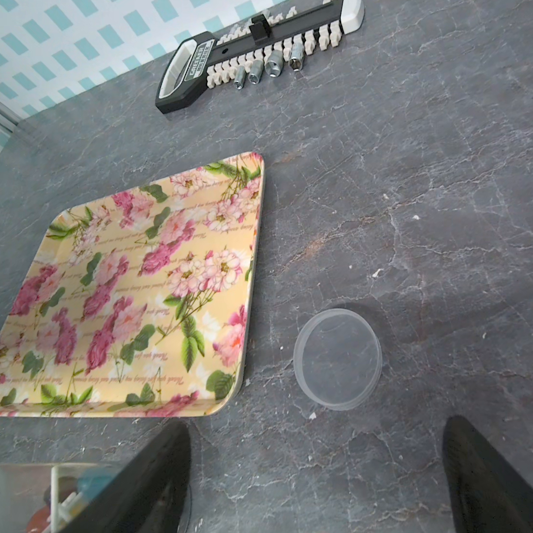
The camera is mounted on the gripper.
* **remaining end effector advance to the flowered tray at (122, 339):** 6.2 inches
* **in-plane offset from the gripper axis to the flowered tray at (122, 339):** Left: 6.5 inches, down: 3.7 inches
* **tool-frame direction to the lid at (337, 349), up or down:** Down
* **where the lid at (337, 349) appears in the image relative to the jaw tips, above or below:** Above
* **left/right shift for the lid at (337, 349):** Right: 0.6 inches
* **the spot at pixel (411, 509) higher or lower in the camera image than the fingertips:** Lower
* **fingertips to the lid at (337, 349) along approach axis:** 3.9 inches
